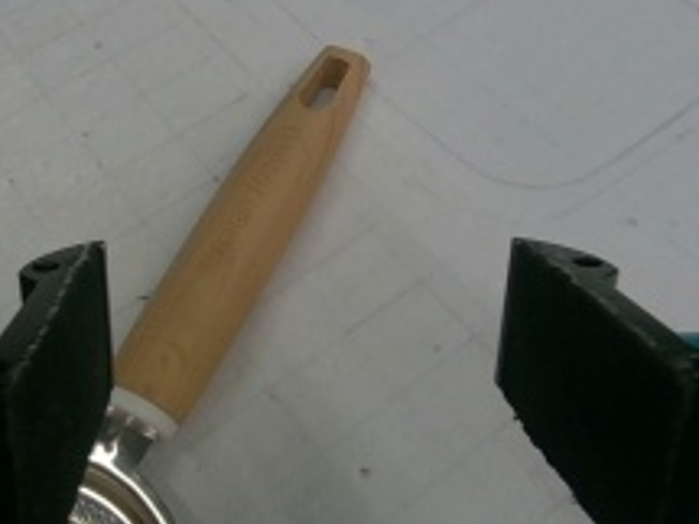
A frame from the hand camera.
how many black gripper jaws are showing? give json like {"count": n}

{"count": 2}

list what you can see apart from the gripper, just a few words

wooden-handled metal utensil, marked white surface, bit of something teal at the right edge

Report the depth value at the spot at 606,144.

~208 millimeters

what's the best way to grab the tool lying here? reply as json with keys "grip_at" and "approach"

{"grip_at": "middle of the wooden handle", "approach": "turn the jaws so they close across the handle's narrow width"}

